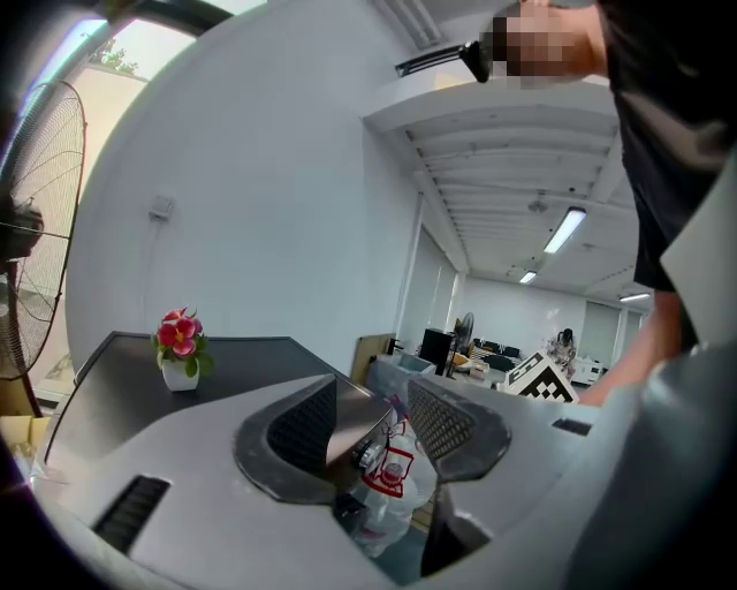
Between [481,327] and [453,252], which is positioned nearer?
[453,252]

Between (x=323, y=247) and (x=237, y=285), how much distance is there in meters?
0.536

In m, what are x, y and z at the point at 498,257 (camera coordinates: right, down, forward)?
(3.089, -0.892, 3.708)

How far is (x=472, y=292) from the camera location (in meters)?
5.232

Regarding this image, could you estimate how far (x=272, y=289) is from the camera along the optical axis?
2.708ft

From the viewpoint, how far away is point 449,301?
4.979 m

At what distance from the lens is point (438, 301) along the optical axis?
393.7cm

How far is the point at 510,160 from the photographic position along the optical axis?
1.182 metres

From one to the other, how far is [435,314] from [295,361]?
12.829 feet

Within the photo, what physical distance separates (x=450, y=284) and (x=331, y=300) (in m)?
4.371

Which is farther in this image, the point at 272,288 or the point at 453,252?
the point at 453,252

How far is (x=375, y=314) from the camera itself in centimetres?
163.9

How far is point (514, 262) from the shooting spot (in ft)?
11.778

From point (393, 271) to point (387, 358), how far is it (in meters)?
0.899

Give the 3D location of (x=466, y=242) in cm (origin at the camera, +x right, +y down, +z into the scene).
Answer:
(209.2, -113.9, 351.5)

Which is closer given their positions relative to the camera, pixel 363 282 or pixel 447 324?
pixel 363 282

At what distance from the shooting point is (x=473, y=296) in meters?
5.196

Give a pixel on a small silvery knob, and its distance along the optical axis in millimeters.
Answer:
(370,453), 255 millimeters
